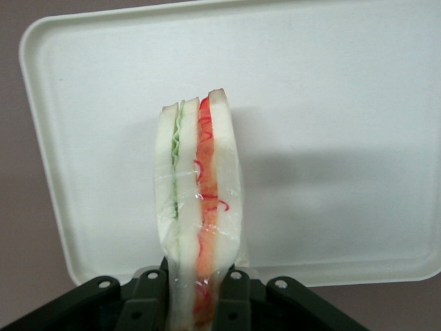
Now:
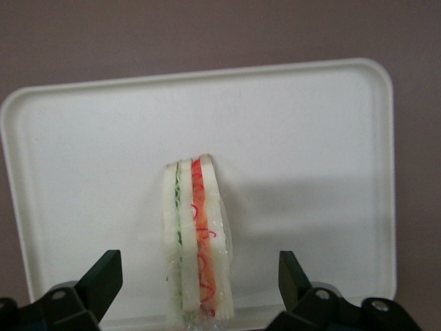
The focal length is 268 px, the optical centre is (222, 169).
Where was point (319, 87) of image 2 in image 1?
[386, 14]
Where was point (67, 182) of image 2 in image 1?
[95, 127]
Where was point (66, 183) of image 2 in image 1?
[94, 128]
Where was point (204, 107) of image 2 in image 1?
[247, 41]
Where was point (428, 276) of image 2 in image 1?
out of view
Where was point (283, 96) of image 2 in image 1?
[341, 26]
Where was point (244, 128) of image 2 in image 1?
[292, 66]
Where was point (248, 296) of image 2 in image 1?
[288, 253]
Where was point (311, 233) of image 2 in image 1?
[361, 188]
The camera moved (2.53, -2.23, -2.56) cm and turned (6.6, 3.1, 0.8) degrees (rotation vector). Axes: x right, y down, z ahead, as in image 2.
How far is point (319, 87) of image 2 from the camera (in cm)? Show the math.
Match in image 1: (386, 14)
Lens distortion: small
Corrected for the turn = (386, 14) rotated by (-6.6, -3.1, -0.8) degrees = (357, 55)
Parallax in x = 357 - 319 = 38 px
Pixels from centre = 357 - 222 = 135 px
Depth = (focal length * move right - pixels from centre * move ahead) / parallax = (268 * 2.53 - 135 * (-2.56)) / 38 = (678.04 - (-345.6)) / 38 = 1023.64 / 38 = 26.9 cm
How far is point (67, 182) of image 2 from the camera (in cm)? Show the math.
Match in image 1: (95, 127)
Lens distortion: small
Corrected for the turn = (95, 127) rotated by (-6.6, -3.1, -0.8) degrees = (78, 159)
Parallax in y = 159 - 182 = -23 px
Pixels from centre = 159 - 169 = -10 px
Depth = (focal length * move down - pixels from centre * move ahead) / parallax = (268 * (-2.23) - (-10) * (-2.56)) / (-23) = (-597.64 - 25.6) / (-23) = -623.24 / (-23) = 27.1 cm
